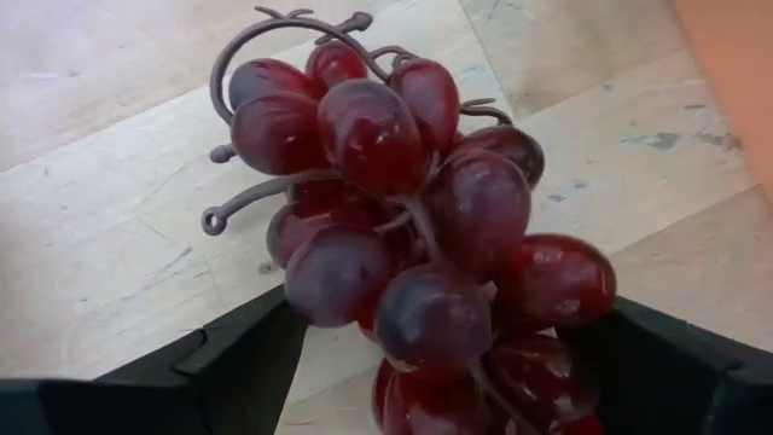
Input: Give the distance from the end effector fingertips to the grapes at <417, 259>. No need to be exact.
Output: The gap is 4 cm.
